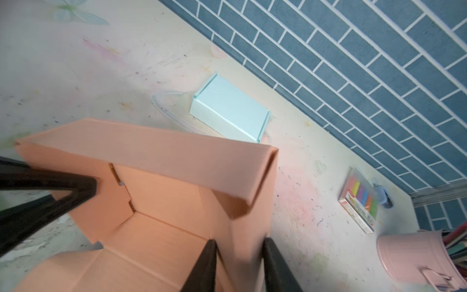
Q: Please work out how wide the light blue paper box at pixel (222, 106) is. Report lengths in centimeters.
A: 11 cm
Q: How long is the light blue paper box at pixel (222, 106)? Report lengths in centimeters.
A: 15 cm
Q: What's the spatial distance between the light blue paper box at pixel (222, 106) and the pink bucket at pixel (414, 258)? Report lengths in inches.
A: 19 in
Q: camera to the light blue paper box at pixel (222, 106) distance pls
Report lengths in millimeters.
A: 334 mm
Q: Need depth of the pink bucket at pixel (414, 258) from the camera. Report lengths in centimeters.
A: 33 cm
